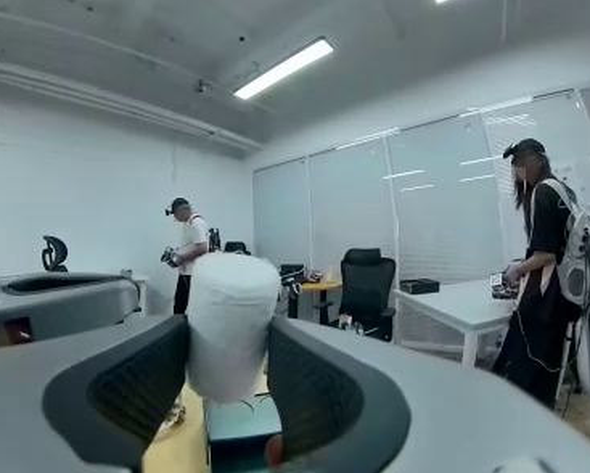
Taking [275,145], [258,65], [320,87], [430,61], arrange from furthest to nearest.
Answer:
[275,145] → [320,87] → [258,65] → [430,61]

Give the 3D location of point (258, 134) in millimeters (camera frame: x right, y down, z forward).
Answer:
(-556, -1659, 3705)

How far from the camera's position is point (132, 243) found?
2.471 meters

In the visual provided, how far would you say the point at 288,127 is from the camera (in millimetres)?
3366

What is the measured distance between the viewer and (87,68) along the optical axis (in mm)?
1740

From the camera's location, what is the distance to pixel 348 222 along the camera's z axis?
295.3 centimetres

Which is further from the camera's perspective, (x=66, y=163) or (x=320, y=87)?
(x=320, y=87)

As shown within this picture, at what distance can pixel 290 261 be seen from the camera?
3453 mm

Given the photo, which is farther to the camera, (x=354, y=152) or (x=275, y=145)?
(x=275, y=145)

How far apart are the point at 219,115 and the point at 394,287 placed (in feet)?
10.881

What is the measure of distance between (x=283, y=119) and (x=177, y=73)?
168.3 cm

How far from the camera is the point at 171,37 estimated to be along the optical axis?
6.742 feet

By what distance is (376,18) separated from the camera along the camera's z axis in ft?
6.810

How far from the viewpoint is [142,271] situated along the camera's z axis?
257.7 cm

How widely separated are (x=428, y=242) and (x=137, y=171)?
3386mm

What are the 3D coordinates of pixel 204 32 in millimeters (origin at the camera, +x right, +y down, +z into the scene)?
(-940, -2386, 2115)

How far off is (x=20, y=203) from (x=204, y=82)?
237.3 centimetres
